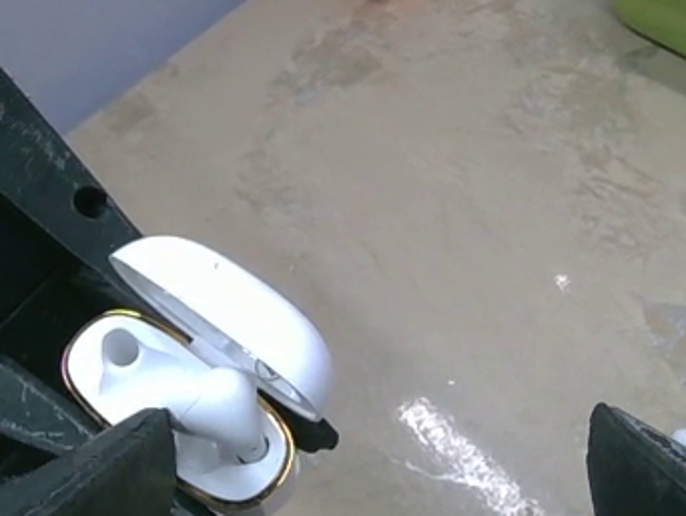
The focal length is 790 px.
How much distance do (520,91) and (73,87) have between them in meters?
0.400

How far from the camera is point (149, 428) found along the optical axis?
0.132 metres

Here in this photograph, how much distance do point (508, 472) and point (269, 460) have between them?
291 mm

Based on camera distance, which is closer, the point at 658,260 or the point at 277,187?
the point at 658,260

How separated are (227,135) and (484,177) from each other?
22.1 centimetres

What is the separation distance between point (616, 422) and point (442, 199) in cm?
42.1

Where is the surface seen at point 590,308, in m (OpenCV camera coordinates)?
(0.146, 0.030, 0.457)

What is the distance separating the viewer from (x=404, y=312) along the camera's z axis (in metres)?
0.495

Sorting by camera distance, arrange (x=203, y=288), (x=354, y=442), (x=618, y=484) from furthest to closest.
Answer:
(x=354, y=442)
(x=203, y=288)
(x=618, y=484)

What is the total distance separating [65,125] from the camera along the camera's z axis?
74.2 cm

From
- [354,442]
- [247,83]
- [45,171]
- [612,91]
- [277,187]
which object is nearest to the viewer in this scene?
[45,171]

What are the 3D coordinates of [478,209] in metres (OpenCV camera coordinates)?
(0.091, -0.032, 0.528)

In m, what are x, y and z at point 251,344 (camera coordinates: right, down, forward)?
(-0.017, 0.016, 0.145)

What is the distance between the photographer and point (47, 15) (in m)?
0.692

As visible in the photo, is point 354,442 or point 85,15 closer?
point 354,442

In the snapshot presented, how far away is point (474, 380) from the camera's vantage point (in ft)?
1.481

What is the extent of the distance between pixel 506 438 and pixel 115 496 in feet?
1.116

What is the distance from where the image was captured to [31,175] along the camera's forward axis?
0.626 feet

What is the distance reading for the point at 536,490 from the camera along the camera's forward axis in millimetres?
402

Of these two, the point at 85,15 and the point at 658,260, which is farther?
the point at 85,15

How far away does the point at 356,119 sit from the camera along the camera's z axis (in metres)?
0.616

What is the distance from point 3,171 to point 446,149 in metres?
0.414

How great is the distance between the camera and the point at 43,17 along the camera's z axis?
691 millimetres
